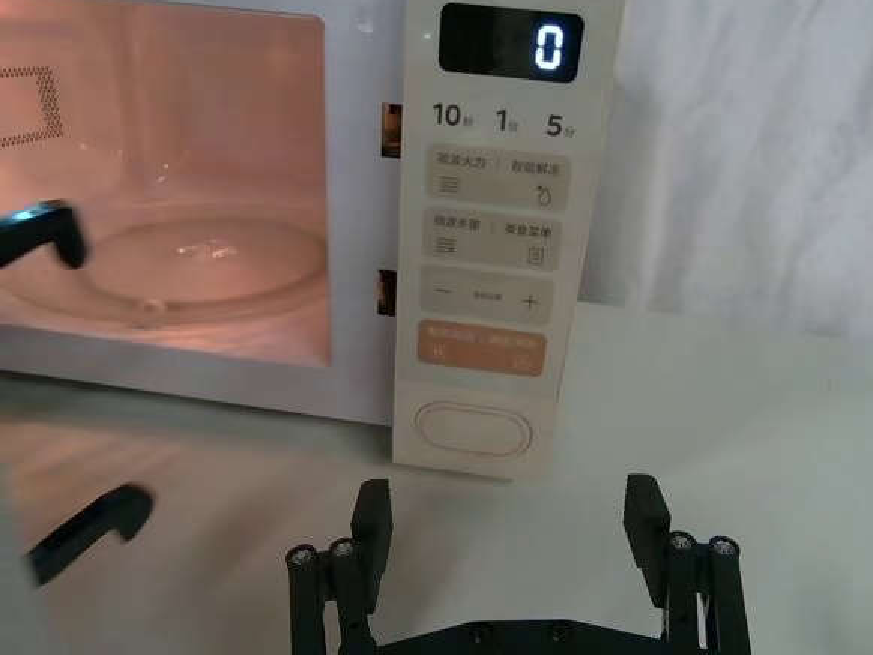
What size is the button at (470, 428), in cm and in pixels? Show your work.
Real span ≈ 5.8 cm
Edge pixels: (414, 422), (531, 436)
Apparent span = √((531 − 414)² + (436 − 422)²) = 118 px
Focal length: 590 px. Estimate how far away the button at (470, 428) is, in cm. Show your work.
Distance = focal length × real span / apparent span = 590 × 5.8 / 118 = 29.0 cm
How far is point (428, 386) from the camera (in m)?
0.28
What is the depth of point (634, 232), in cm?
59.9
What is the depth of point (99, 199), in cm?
51.5
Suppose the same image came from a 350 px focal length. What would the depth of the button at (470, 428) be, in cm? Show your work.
Distance = focal length × real span / apparent span = 350 × 5.8 / 118 = 17.2 cm
